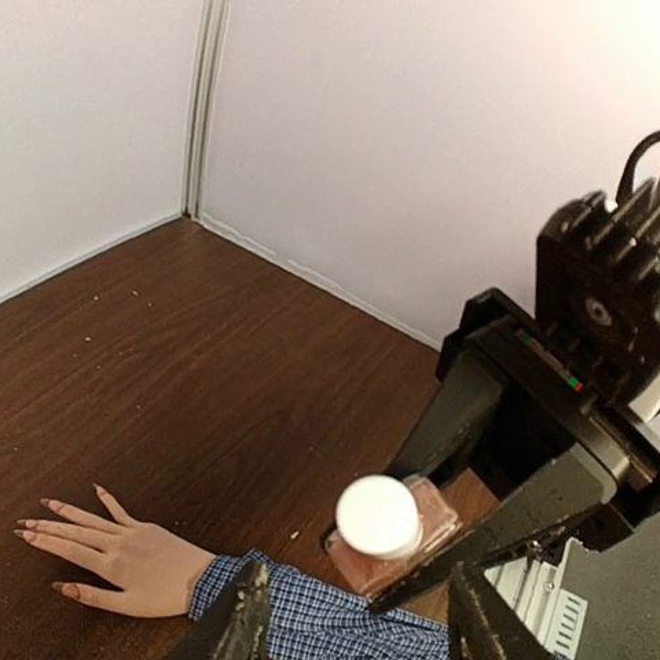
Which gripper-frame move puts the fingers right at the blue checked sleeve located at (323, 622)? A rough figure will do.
left 3cm, down 24cm, forward 14cm
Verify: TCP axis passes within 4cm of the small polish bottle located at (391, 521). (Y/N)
Y
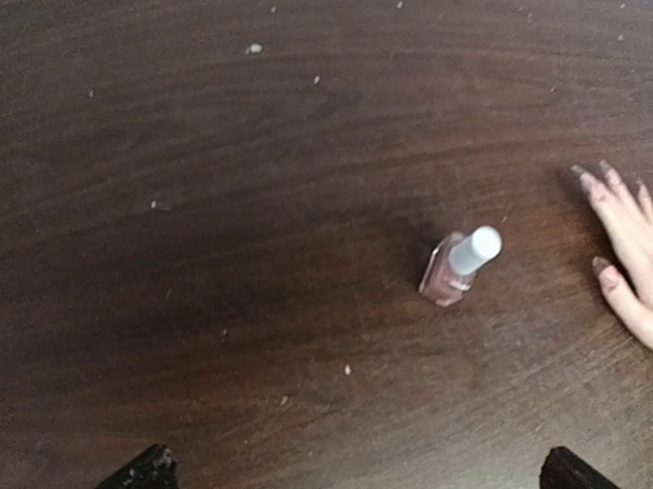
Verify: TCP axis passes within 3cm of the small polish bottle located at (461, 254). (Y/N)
N
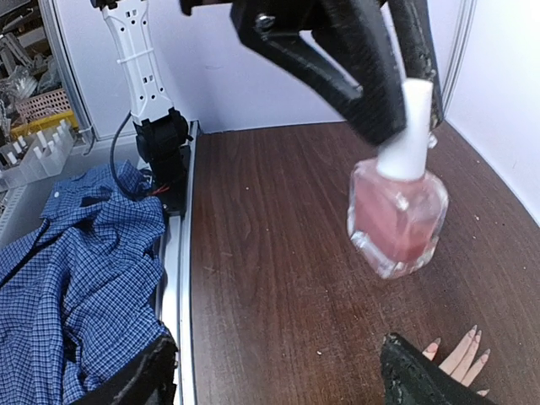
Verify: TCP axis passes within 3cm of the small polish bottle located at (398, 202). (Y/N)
N
